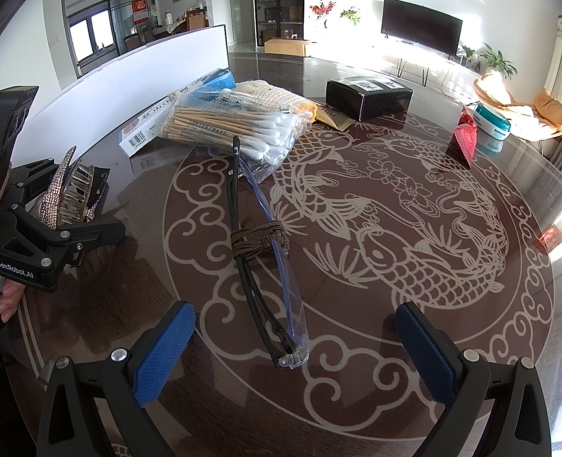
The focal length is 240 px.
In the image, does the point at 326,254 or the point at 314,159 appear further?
the point at 314,159

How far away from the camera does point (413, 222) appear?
14.5 centimetres

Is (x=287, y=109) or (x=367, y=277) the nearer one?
(x=367, y=277)

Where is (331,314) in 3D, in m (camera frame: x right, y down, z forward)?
(0.025, 0.043, 0.112)

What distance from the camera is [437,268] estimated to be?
122 mm

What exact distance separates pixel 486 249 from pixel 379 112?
0.621 feet

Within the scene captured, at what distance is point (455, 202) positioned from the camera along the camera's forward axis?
0.156 m

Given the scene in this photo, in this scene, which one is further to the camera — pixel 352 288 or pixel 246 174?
pixel 246 174

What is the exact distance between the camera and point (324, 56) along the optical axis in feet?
7.334

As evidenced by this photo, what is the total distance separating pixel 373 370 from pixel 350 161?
0.511 feet

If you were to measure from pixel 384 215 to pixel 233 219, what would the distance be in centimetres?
10.0

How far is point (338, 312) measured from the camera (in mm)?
112

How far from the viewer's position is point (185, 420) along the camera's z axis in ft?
0.261

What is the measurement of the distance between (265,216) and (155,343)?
4.02 inches

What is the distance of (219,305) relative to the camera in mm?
118

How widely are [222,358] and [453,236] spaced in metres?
0.165

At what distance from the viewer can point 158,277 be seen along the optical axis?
0.128 metres

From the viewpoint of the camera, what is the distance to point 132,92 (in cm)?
26.9

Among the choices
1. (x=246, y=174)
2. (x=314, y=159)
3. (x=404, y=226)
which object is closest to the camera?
(x=404, y=226)

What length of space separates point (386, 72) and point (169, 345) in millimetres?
2848

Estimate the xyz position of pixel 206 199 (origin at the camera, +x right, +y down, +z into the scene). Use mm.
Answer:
(-54, -21, 165)

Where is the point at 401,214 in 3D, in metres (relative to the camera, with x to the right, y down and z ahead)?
(0.082, -0.010, 0.149)

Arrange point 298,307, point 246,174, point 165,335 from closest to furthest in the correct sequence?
point 165,335
point 298,307
point 246,174
